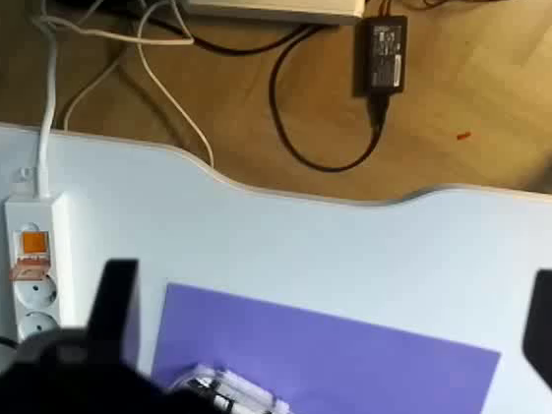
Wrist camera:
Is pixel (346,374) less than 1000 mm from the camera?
Yes
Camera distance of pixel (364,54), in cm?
That's 147.1 cm.
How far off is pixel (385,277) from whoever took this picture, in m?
Roughly 0.696 m.
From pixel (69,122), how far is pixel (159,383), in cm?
About 94.0 cm apart.
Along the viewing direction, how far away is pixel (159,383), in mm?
I'd say 724 mm.
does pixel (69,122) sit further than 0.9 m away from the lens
Yes
